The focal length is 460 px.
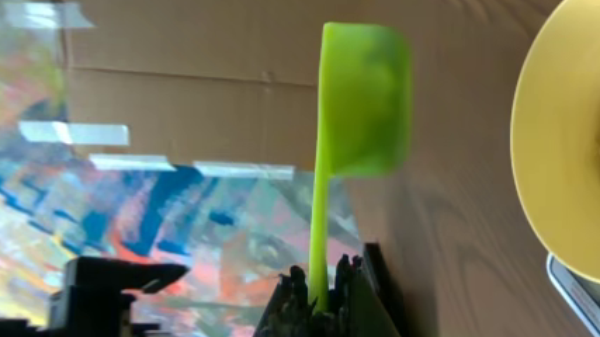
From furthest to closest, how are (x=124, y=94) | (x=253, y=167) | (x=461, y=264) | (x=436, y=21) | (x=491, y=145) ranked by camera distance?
(x=253, y=167)
(x=124, y=94)
(x=436, y=21)
(x=461, y=264)
(x=491, y=145)

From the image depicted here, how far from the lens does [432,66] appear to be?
21.28 inches

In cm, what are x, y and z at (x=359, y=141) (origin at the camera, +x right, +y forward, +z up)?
(1.5, 11.3, 0.7)

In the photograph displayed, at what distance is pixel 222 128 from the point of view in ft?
3.331

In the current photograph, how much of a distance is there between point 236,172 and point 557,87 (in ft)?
2.958

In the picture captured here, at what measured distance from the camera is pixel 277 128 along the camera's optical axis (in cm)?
102.3

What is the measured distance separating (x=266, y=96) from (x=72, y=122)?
427mm

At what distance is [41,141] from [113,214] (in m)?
0.233

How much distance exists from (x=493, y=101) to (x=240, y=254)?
2.977 ft

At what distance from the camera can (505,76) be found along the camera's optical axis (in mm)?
383

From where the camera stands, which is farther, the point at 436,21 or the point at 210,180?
the point at 210,180

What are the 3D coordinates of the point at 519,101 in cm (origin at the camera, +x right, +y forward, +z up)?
(11.0, 22.3, 3.3)

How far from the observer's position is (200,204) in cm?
111.6

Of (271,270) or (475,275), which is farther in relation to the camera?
(271,270)

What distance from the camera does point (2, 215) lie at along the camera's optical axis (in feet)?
3.611

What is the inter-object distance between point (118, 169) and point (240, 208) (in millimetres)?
297

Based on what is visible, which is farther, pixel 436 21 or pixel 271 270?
pixel 271 270

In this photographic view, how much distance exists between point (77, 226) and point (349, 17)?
2.664 feet

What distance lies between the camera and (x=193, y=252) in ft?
3.883

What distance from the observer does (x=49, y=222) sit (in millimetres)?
1117

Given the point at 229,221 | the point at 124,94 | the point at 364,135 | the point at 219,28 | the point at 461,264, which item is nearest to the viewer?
the point at 364,135

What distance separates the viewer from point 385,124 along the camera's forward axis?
114mm

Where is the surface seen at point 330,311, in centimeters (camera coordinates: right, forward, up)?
(0.6, 8.4, -2.6)
